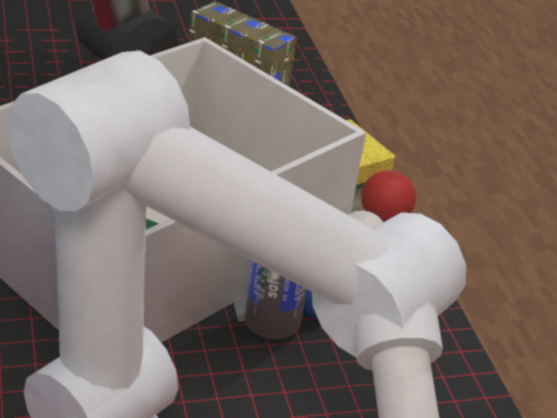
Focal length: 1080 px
Please tell me the depth of the point at [221, 108] as seen from the camera. [feet]
approx. 5 feet
Range to the point at [537, 347]? [feet]
approx. 8 feet
Depth of the point at [137, 48] from the viewer? [feet]
approx. 5 feet
Depth reading at the point at [236, 293]? [feet]
approx. 4 feet
Is the point at [47, 360] less than 3 feet away from where the picture was taken?
no
If you measured straight from the point at [221, 108] to the point at [537, 347] with a ruler, what would you get? [feet]
approx. 4 feet
Which is closer: the point at [126, 414], the point at [198, 245]?
the point at [126, 414]
